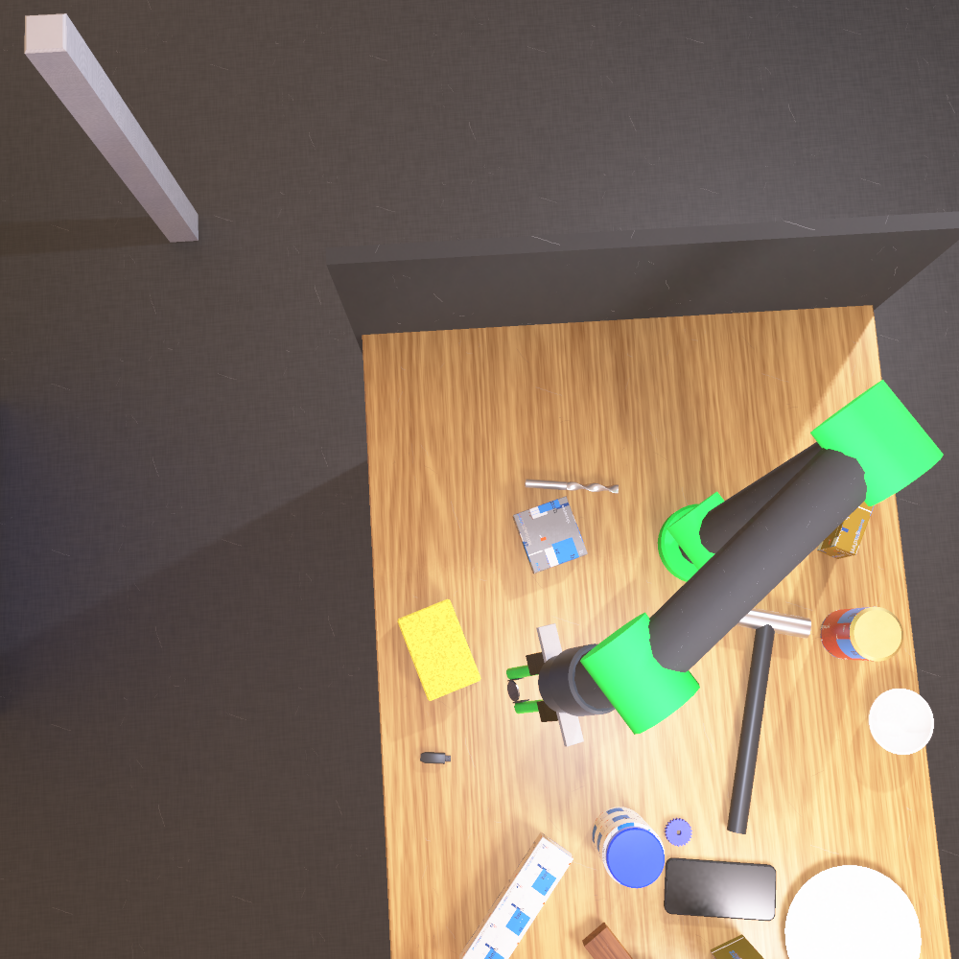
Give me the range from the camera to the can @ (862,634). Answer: 1.30 meters
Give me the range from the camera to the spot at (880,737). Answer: 1.39 meters
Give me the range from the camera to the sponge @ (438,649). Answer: 1.38 meters
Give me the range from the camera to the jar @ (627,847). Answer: 1.24 meters
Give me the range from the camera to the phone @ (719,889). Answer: 1.37 meters
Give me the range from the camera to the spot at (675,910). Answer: 1.36 meters
